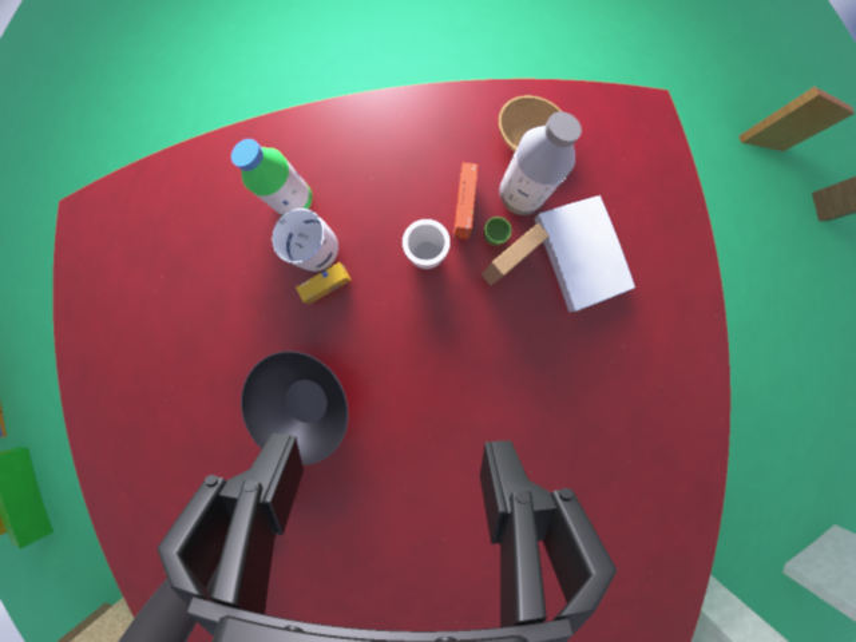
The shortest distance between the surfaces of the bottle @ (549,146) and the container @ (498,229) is 2.3 centimeters.
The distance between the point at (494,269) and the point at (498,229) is 9.0 centimeters.
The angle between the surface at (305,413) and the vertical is 90 degrees.
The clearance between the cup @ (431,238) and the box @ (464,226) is 1.5 centimeters.
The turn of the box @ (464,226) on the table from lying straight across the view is 83 degrees.
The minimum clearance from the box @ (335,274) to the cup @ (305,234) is 0.8 centimeters.
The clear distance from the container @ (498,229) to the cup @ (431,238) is 5.0 centimeters.
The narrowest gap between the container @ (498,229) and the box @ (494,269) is 1.1 centimeters.
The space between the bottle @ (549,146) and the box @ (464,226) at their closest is 3.3 centimeters.
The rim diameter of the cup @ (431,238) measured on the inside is 4.0 centimeters.
